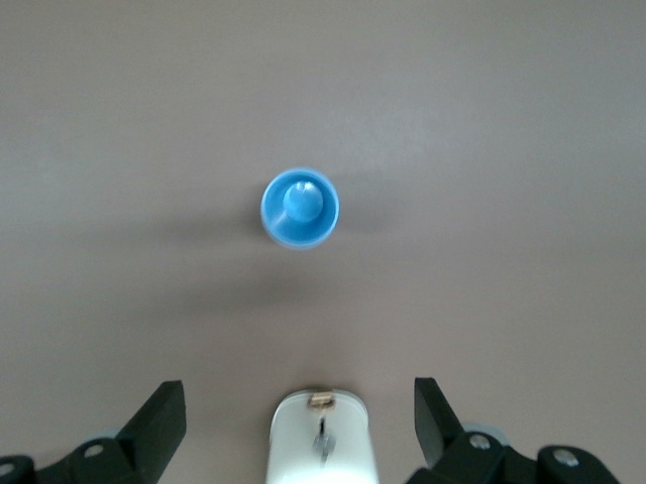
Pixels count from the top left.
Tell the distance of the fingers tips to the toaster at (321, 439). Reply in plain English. The toaster at (321, 439) is located 13.8 inches from the end effector's fingertips.
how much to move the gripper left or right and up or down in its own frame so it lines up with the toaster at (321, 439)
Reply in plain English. Aligning the claw with the toaster at (321, 439) in the end effector's frame takes 0.3 inches right and 8.2 inches down.
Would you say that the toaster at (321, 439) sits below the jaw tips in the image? Yes.
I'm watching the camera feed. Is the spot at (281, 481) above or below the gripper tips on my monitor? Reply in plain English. The spot at (281, 481) appears below the gripper tips in the picture.
